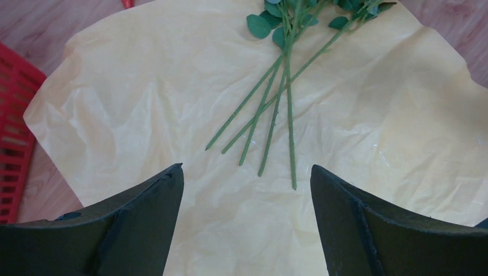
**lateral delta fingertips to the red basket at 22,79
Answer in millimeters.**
293 millimeters to the left, roughly.

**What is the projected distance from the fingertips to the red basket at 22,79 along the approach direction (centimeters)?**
18.2 centimeters more.

